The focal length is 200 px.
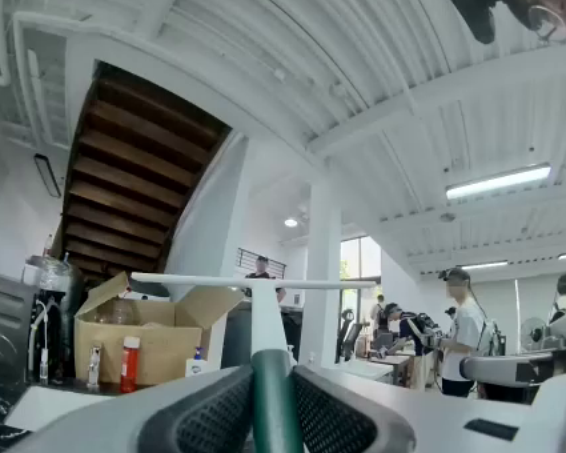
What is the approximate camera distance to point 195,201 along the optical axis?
239.7 cm

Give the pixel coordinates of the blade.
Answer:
(268, 281)

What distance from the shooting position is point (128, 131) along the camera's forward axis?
1440mm

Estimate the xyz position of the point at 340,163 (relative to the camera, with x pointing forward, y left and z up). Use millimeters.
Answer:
(2281, -647, 731)

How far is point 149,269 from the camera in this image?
234.0 centimetres

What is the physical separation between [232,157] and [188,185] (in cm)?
52.4

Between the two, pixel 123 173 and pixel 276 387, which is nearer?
pixel 276 387

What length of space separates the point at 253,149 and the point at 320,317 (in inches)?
60.25

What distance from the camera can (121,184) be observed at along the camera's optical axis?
1.645 meters

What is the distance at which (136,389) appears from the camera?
495 millimetres

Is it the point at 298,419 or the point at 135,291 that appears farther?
the point at 135,291

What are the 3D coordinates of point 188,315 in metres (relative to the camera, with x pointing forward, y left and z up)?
(0.978, 0.533, -0.483)

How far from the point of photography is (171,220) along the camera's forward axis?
2.137m

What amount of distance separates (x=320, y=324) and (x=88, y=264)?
2805 mm

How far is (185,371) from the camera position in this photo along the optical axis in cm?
63.6

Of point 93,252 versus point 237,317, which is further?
point 93,252

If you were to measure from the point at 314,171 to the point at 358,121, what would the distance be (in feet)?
2.019

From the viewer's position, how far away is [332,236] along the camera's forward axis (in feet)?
6.043
